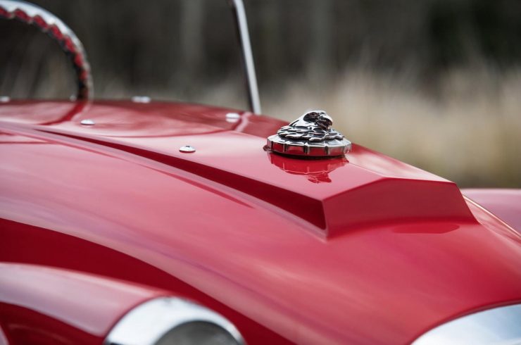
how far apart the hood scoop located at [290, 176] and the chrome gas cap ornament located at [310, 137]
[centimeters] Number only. 8.3
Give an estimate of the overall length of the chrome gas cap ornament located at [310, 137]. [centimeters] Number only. 9.1
